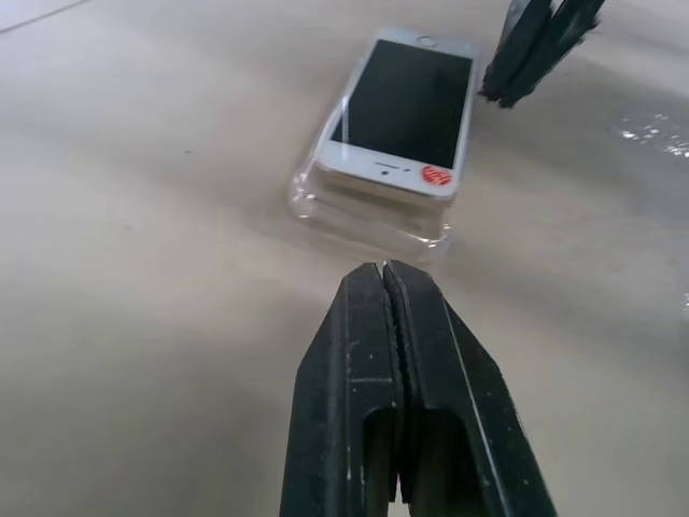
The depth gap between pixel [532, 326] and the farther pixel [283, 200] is 22 millimetres.
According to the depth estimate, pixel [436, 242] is 147 millimetres from the camera.
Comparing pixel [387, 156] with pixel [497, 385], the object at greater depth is pixel [387, 156].
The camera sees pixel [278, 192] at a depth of 154 millimetres.
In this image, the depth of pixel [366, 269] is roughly 84 millimetres.
